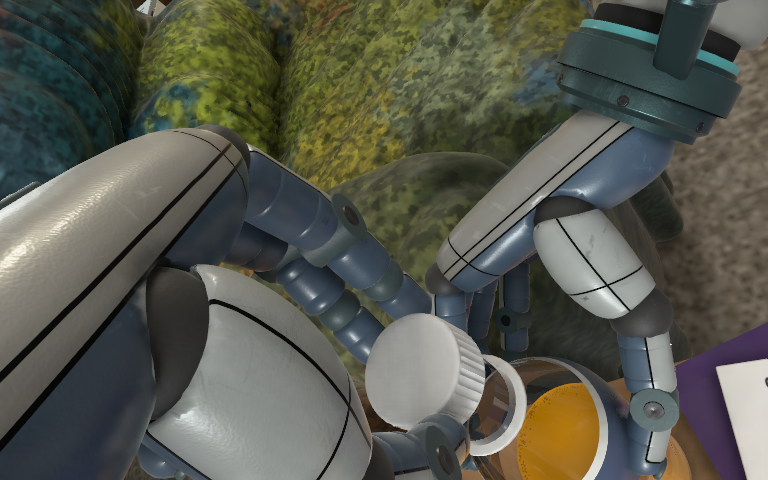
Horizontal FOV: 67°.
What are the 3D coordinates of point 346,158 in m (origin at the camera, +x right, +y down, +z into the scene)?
(-0.054, -0.116, 0.825)

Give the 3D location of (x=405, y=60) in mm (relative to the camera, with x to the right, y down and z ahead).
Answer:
(31, -261, 839)

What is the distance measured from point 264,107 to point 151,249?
899mm

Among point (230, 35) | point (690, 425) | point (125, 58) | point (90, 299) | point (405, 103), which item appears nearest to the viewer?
point (90, 299)

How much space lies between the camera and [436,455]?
132 millimetres

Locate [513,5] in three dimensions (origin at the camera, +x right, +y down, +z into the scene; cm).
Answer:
(17.1, -31.0, 76.3)

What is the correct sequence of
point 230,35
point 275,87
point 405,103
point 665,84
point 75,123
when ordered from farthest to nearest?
1. point 275,87
2. point 230,35
3. point 405,103
4. point 75,123
5. point 665,84

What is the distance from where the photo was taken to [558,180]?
21.2 centimetres

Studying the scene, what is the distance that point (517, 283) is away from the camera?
288 millimetres

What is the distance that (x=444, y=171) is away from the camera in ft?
1.70

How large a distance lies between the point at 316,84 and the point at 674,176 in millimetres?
679

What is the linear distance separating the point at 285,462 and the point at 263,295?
25mm

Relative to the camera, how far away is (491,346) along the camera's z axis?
0.50 metres

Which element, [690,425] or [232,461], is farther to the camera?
[690,425]

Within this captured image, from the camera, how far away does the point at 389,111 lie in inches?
32.08

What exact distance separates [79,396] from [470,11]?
83.3 cm

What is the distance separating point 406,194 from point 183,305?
435 mm

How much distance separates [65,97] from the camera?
0.72 meters

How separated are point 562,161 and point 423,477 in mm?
133

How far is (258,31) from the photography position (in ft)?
3.42

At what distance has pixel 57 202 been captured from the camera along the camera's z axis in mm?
80

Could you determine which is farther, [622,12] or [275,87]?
[275,87]

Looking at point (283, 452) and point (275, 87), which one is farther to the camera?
point (275, 87)
